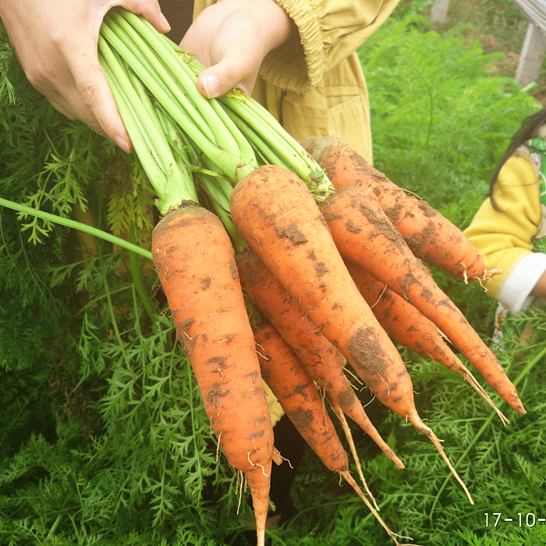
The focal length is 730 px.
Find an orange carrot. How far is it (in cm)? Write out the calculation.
Position in the image: (321, 282)
Opposite edges: (249, 175), (471, 500)
Size in pixels = sqrt((471 - 249)**2 + (500 - 175)**2) = 394 px
True size ~ 19.0 cm
Depth = focal length * true size / size in pixels = 730 * 19.0 / 394 = 35.2 cm
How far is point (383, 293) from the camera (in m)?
0.398
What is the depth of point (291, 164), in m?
0.359
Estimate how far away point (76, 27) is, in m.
0.339
